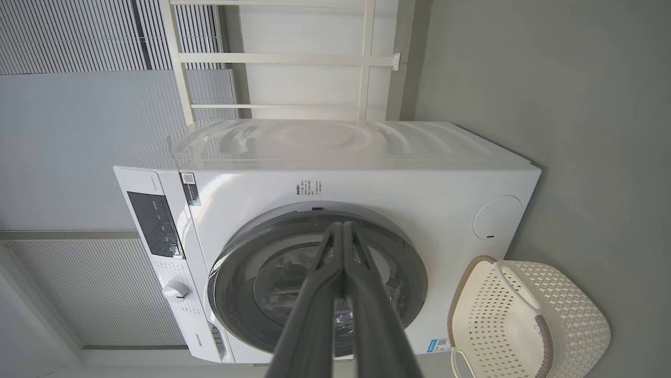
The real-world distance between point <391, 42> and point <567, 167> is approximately 0.80 m.
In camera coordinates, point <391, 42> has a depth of 0.99 m.
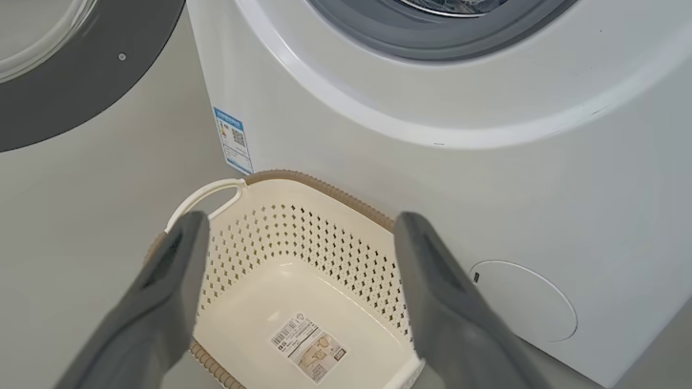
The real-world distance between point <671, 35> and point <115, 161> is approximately 0.73 m.
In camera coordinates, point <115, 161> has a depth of 0.74 m.
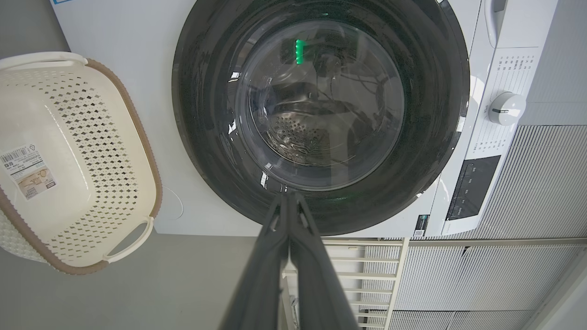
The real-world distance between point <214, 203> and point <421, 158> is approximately 0.41 m.
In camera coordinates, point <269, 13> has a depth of 0.31 m.
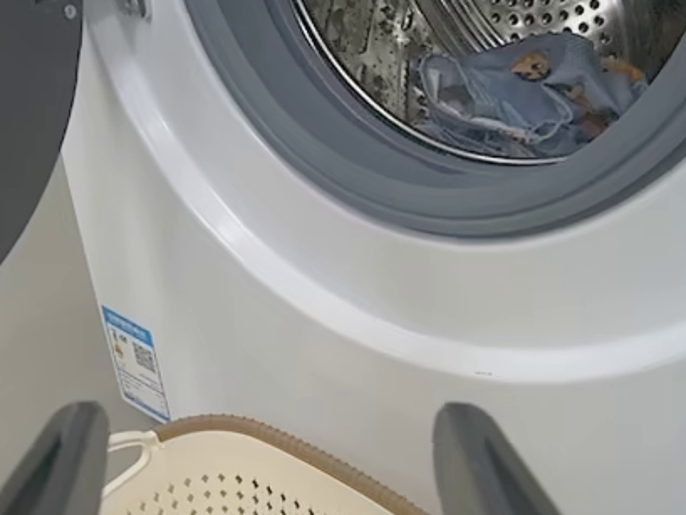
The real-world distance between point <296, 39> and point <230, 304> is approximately 0.18 m.
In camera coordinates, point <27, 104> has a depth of 0.47 m.
